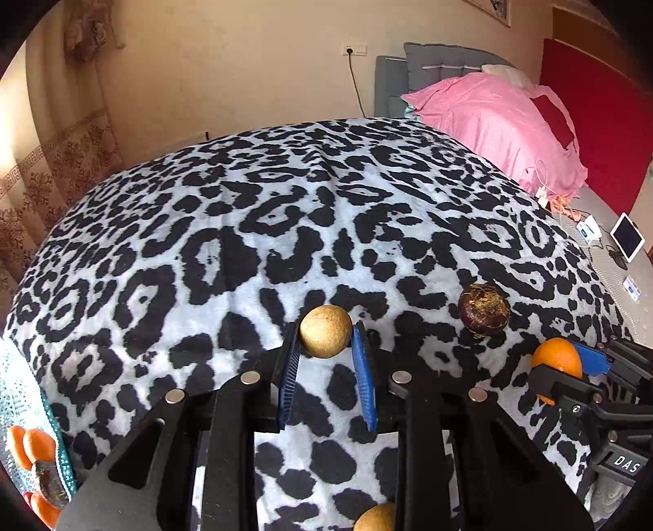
The 3D distance between the point at <179, 261> and the point at <209, 128> comes to 1433 millimeters.
The estimated distance from the point at <345, 152> to the point at <285, 289> is 231 millimeters.
The depth of the point at <209, 128> is 1218 millimeters.
The range from the camera to the point at <285, 289> is 179 millimeters.
The point at <228, 248> lies at roughly 197 millimeters from the camera.
The point at <209, 403> sits 71 millimeters from the camera.
Along the camera's viewing axis, the point at <179, 261> is 188 millimeters out.
